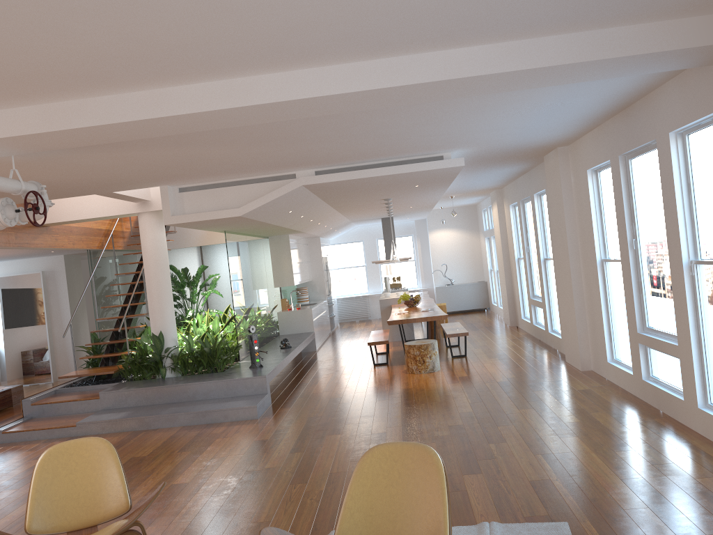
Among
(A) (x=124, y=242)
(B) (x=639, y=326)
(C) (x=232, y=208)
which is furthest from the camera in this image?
(A) (x=124, y=242)

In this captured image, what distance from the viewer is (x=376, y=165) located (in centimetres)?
698

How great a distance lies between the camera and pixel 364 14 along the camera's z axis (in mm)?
2967

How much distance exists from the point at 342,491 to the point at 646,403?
312 centimetres

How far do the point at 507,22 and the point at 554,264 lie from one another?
19.2ft

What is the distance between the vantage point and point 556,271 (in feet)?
26.5

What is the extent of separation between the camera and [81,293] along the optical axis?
39.5 feet

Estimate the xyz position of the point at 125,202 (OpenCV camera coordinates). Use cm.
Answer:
(-305, -86, 815)

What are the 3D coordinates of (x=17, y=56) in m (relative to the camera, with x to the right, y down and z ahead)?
(-1.65, -1.03, 3.00)

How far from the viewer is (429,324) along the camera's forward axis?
1165cm

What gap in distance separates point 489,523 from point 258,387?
4.29m

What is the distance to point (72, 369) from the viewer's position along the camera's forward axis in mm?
11607

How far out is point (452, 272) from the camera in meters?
16.1

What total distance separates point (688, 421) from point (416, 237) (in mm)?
11857

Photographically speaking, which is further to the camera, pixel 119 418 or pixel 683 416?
pixel 119 418

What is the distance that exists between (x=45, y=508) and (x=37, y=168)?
2.98 metres

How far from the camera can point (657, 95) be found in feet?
15.9

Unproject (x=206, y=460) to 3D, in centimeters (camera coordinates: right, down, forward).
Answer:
(-134, 172, 553)

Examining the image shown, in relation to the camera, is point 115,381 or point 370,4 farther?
point 115,381

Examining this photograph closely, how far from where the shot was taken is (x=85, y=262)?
12861mm

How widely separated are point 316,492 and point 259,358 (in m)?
3.87

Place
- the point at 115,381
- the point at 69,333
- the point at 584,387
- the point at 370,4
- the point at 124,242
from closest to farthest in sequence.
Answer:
the point at 370,4 < the point at 584,387 < the point at 115,381 < the point at 124,242 < the point at 69,333
